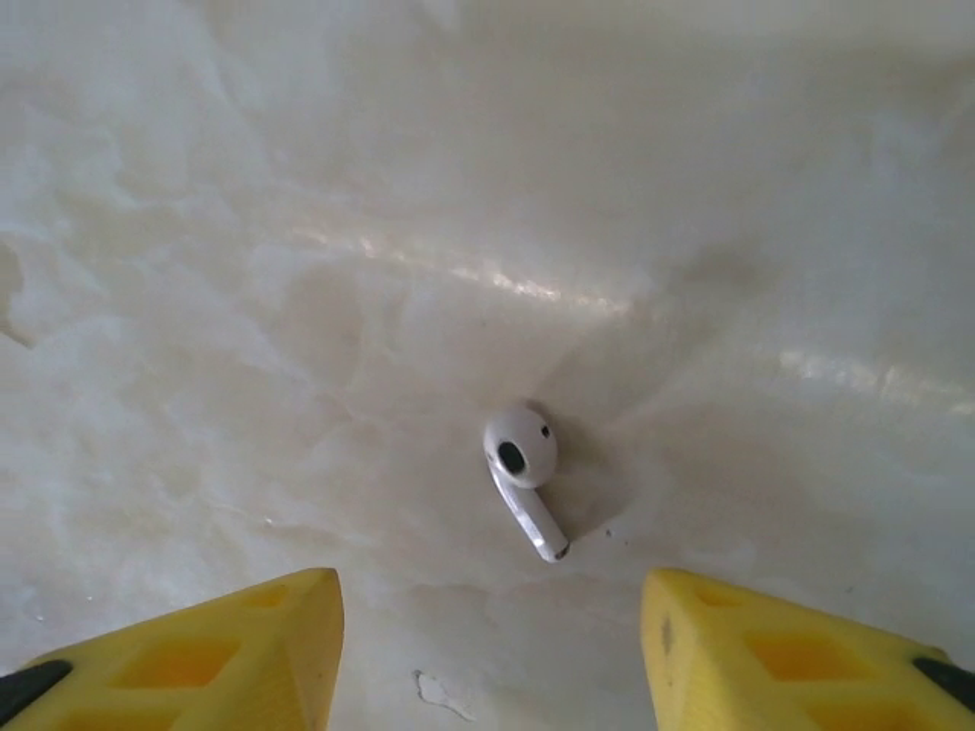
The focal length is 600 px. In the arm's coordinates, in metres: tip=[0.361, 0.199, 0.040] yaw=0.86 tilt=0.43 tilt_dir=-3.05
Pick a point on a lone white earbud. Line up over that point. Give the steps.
Lone white earbud: at (521, 472)
Where the gripper would land: (538, 523)
Error right in the image ~ 0.000 m
Error up in the image ~ 0.014 m
Image right, in the arm's axes = (cos(yaw), sin(yaw)) = (cos(0.86), sin(0.86)) = (0.652, 0.758)
Image up, in the arm's axes = (-sin(yaw), cos(yaw)) = (-0.758, 0.652)
Move = error right * image right + error up * image up = 0.000 * (0.652, 0.758) + 0.014 * (-0.758, 0.652) = (-0.011, 0.009) m
Target = tip + move = (0.361, 0.199) + (-0.011, 0.009) = (0.350, 0.208) m
Length of the move = sqrt((-0.011)**2 + 0.009**2) = 0.014 m
Lined up already (within 0.02 m)? 0.014 < 0.02, so yes
